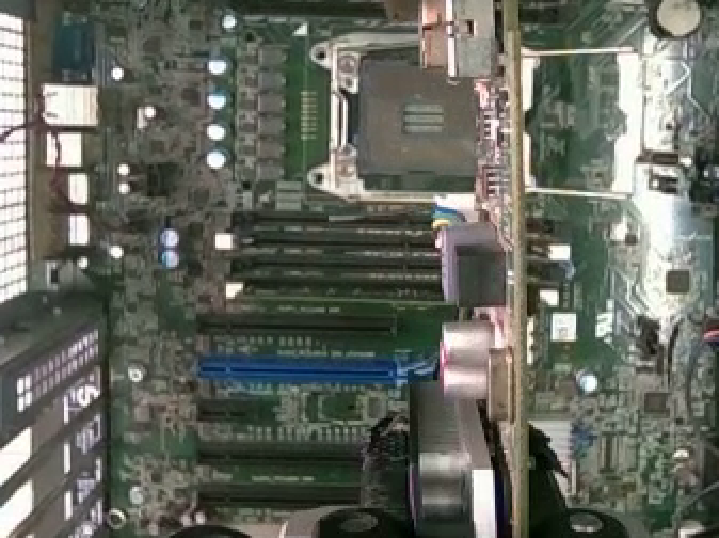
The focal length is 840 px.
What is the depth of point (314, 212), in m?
0.38
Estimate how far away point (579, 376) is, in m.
0.39
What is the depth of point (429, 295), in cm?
38.5
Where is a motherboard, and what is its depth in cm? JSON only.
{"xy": [282, 159], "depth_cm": 37.9}
